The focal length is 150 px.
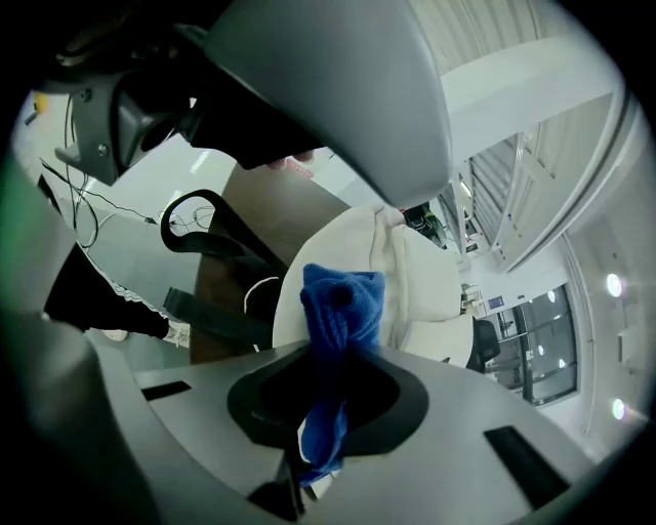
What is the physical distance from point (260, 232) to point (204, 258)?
3.10 inches

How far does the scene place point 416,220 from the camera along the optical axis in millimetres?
1244

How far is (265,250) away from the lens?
173mm

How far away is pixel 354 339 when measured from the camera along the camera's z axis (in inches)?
3.61

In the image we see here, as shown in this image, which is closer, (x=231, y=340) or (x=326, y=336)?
(x=326, y=336)

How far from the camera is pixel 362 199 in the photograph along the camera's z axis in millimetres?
575

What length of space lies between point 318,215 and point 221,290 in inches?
8.55

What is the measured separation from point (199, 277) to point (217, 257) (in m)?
0.028

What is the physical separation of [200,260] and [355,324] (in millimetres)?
155

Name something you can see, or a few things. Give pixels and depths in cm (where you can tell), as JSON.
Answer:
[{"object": "backpack", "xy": [410, 278]}, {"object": "cloth", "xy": [338, 319], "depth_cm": 8.5}]

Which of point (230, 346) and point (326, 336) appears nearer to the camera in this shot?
point (326, 336)

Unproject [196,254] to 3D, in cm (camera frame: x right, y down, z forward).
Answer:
(-13.7, -0.8, 12.5)

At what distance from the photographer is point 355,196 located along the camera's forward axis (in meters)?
0.555

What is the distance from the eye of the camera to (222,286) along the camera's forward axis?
0.441ft

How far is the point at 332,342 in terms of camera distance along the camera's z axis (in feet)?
0.275

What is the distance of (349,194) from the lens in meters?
0.543

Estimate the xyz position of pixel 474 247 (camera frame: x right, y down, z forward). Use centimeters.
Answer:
(179.8, -19.7, 154.7)
